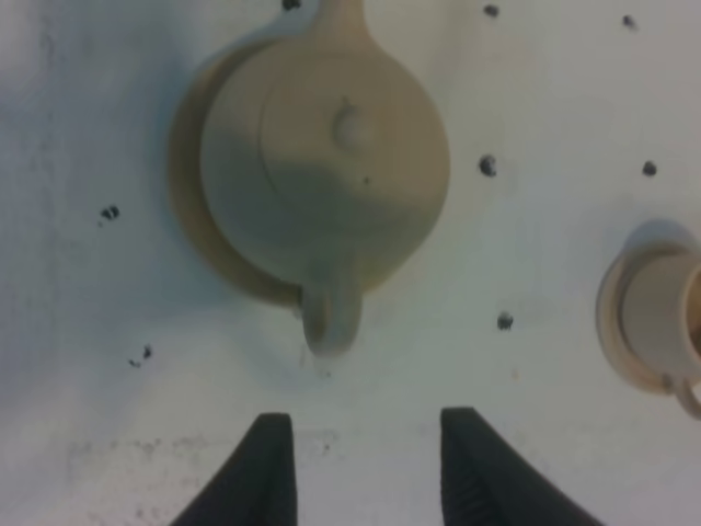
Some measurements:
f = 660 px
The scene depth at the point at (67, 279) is 24.0 cm.
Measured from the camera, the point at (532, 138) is 30.2 cm away.
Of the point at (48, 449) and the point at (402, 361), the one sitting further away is the point at (402, 361).
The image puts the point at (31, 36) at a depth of 23.9 cm.
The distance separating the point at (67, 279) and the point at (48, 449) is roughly 6.0 cm.
